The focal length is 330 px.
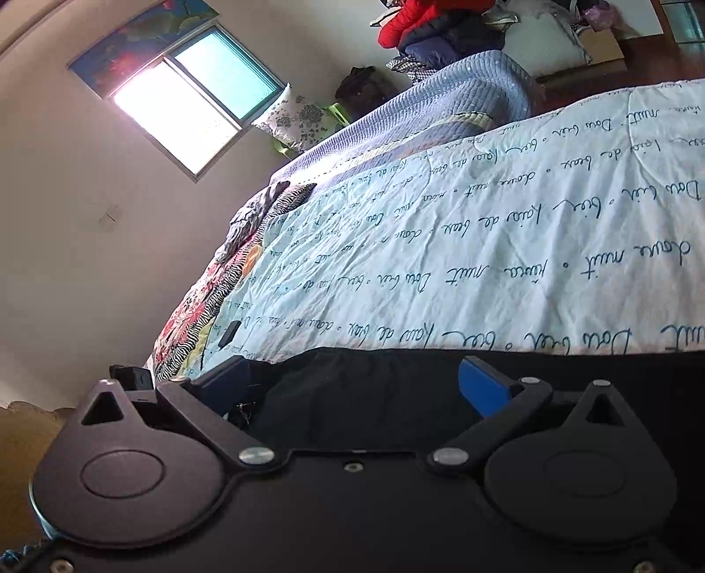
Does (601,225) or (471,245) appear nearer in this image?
(601,225)

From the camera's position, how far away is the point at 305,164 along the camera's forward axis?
1426 mm

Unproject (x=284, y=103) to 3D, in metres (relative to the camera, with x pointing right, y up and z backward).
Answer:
(-0.537, 1.352, -2.104)

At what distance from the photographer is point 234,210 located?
7.282 ft

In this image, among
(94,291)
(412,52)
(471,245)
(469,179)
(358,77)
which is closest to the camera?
(471,245)

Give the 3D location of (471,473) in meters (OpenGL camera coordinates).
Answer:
(0.022, -0.035, -0.053)

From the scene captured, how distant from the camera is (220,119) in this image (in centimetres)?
211.3

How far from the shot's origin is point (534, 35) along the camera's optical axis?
1062 millimetres

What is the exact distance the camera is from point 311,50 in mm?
2433

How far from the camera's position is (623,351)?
0.450 feet

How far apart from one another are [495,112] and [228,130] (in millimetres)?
2177

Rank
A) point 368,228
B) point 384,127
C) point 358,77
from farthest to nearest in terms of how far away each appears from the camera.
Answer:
1. point 358,77
2. point 384,127
3. point 368,228

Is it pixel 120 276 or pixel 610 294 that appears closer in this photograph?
pixel 610 294

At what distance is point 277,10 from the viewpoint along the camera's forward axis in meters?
2.151

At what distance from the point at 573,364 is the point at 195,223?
2343 mm

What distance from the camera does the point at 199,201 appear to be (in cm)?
207.6

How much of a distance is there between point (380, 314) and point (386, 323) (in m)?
0.019

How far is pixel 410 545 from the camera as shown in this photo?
0.037m

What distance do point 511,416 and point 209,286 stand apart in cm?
126.1

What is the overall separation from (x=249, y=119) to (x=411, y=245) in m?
2.442

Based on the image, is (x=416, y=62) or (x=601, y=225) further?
(x=416, y=62)

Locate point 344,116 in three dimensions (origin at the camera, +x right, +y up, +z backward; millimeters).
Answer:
(-89, 1178, -2044)

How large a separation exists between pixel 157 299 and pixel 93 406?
89.99 inches
